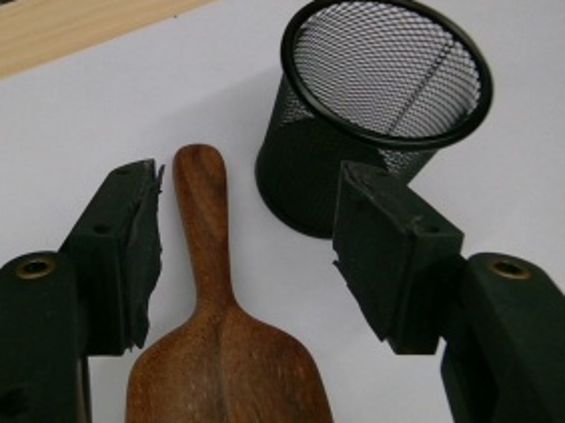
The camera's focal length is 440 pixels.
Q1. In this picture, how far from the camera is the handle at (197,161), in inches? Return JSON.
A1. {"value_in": 9.6}

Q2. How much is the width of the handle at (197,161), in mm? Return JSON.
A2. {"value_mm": 22}

